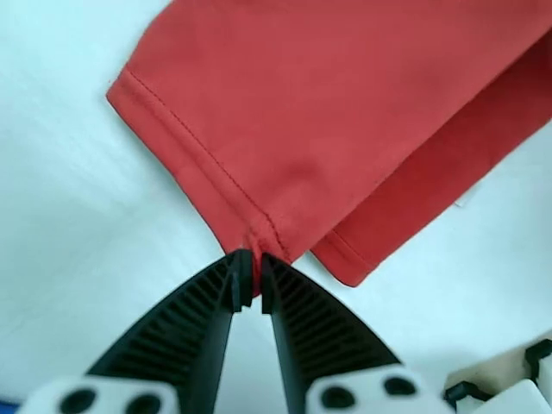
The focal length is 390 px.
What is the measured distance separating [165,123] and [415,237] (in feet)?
0.482

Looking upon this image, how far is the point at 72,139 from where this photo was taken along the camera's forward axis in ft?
0.703

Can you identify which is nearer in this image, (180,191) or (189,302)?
(189,302)

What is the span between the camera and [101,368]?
80 mm

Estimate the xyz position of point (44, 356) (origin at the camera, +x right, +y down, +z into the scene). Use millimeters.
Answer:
(-157, 101, 264)

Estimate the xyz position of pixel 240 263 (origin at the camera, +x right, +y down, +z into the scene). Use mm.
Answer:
(-12, 18, 128)

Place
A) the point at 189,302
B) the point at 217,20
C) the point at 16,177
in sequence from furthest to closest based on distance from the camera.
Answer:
the point at 16,177 > the point at 217,20 > the point at 189,302

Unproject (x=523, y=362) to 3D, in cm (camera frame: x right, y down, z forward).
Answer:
(15.6, 9.8, 24.6)

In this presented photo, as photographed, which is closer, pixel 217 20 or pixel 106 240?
pixel 217 20

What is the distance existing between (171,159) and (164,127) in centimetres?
1.6

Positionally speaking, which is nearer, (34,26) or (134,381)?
(134,381)

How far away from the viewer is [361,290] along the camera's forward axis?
0.233m

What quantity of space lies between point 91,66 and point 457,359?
27.0 cm

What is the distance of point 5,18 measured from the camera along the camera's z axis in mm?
197

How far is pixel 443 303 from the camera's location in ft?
0.759

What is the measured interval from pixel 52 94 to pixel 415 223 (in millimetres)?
205

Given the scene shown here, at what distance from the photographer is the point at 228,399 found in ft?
0.889

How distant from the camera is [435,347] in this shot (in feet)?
0.793

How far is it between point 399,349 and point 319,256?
86 millimetres

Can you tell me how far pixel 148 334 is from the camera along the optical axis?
0.300ft

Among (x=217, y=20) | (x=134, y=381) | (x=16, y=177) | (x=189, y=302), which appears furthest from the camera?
(x=16, y=177)

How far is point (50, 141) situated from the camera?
21.6cm

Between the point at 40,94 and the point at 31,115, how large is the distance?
0.51 inches
